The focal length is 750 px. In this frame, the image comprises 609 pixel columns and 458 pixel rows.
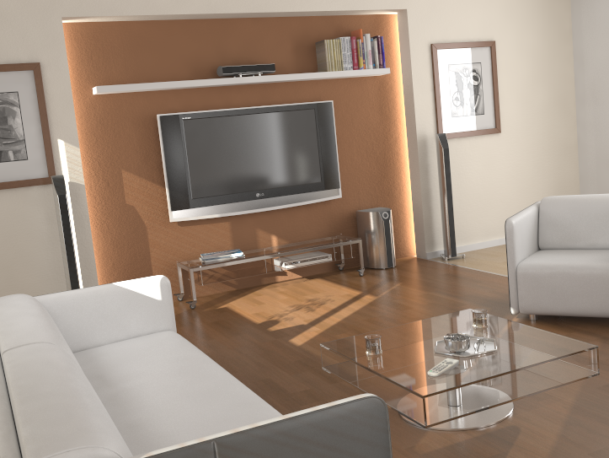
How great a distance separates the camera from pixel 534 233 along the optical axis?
16.4 feet

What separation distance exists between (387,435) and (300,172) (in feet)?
15.8

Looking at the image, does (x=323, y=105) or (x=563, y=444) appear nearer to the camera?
(x=563, y=444)

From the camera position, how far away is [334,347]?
3.54 metres

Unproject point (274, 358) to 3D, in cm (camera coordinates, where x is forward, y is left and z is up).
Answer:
(448, 18, -77)

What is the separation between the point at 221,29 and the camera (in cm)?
630

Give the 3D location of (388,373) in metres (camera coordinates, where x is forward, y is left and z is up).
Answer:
(3.11, -0.35, -0.60)

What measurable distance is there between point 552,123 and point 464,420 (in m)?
5.05

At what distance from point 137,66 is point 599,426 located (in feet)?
14.6

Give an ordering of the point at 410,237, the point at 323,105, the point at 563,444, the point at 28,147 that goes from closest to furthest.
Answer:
1. the point at 563,444
2. the point at 28,147
3. the point at 323,105
4. the point at 410,237

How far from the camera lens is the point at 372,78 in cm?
694

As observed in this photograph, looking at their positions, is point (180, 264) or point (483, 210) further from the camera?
point (483, 210)

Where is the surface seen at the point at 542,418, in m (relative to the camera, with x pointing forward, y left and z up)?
(3.22, -1.03, -0.82)

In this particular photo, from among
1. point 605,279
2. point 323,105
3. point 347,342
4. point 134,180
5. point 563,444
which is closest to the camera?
point 563,444

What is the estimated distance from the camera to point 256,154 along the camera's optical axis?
21.1 ft

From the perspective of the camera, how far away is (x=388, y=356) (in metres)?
3.33

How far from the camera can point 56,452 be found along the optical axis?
1.65 metres

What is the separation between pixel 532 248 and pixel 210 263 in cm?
251

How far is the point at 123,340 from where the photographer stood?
380cm

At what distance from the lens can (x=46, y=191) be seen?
5.60m

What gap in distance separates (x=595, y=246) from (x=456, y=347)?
210 cm

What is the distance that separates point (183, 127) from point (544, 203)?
2.92 meters

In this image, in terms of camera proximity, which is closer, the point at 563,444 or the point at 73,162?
the point at 563,444
